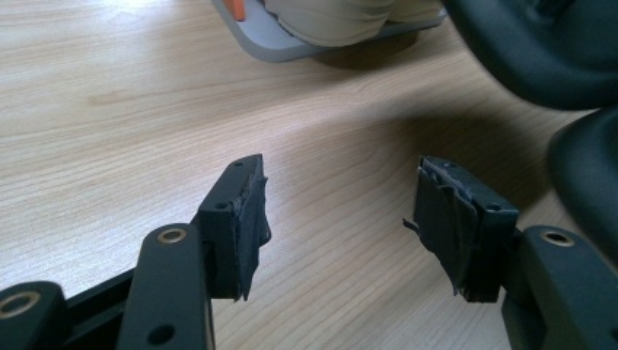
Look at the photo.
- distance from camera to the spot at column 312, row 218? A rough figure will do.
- approximately 7 in
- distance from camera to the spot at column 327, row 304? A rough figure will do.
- approximately 6 in
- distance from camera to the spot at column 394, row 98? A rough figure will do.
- approximately 10 in
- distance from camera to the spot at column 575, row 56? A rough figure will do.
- approximately 5 in
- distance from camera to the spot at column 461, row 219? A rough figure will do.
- approximately 3 in
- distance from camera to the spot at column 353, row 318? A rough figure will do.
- approximately 6 in
